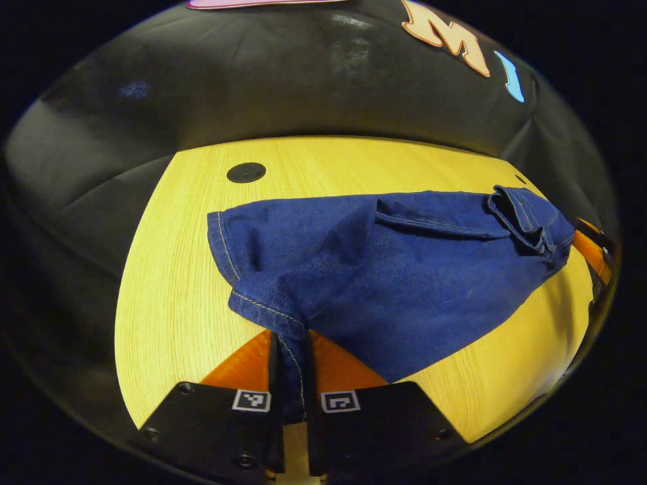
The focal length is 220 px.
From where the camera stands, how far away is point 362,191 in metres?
0.277

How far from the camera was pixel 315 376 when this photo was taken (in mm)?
82

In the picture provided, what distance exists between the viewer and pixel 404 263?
0.176 m

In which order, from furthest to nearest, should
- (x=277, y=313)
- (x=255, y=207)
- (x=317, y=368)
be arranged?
(x=255, y=207) > (x=277, y=313) > (x=317, y=368)

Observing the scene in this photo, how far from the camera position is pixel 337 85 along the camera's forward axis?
27.7 cm

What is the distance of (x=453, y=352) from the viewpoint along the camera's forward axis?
14.0 cm

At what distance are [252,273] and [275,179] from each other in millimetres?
169

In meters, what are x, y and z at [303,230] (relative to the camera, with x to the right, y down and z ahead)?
(-0.018, -0.013, 0.197)

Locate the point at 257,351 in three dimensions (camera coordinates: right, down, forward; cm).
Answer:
(-3.4, 6.8, 9.9)

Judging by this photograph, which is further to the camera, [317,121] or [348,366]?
[317,121]

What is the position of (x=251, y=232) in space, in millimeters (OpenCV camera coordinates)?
(-65, -10, 187)

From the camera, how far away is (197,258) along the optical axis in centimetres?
18.0

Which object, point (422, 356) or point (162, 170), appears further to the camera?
point (162, 170)

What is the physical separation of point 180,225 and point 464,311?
0.308 m

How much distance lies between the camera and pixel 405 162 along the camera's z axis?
1.173 feet

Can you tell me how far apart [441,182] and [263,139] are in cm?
33.6

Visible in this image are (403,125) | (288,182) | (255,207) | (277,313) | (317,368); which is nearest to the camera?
(317,368)

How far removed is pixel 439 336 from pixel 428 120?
494mm

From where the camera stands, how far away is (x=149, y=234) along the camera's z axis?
0.190 metres

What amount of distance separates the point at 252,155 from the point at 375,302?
0.994 feet

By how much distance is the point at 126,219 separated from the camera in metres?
0.294

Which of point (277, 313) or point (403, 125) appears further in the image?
point (403, 125)

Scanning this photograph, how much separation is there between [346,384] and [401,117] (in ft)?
1.638
